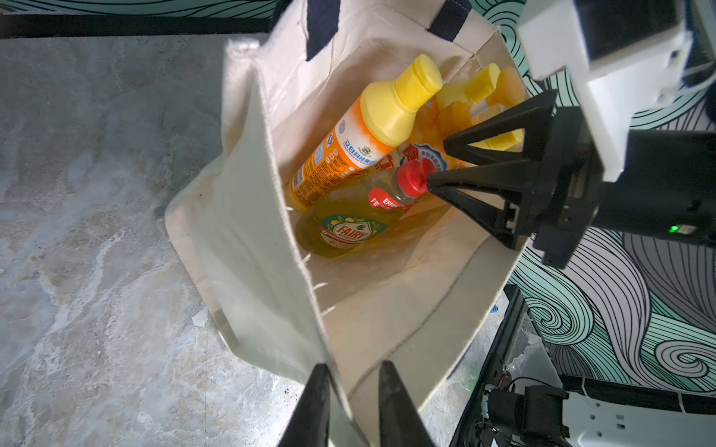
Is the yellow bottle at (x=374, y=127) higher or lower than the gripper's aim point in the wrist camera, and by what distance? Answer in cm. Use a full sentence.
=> For the arm to point straight at the yellow bottle at (x=374, y=127), its up/down shift in the gripper's own frame is 6.3 centimeters up.
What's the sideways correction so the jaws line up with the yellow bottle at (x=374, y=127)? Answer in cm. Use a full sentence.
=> The left/right displacement of the yellow bottle at (x=374, y=127) relative to the tool tip is 1.8 centimeters right.
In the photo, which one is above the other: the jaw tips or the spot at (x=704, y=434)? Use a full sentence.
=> In the photo, the jaw tips are above the spot at (x=704, y=434).
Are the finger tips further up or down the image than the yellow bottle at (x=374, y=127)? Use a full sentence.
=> In the image, the finger tips appear further down.
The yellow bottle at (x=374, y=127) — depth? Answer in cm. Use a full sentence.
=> As far as I can tell, the yellow bottle at (x=374, y=127) is 21.4 centimeters from the camera.
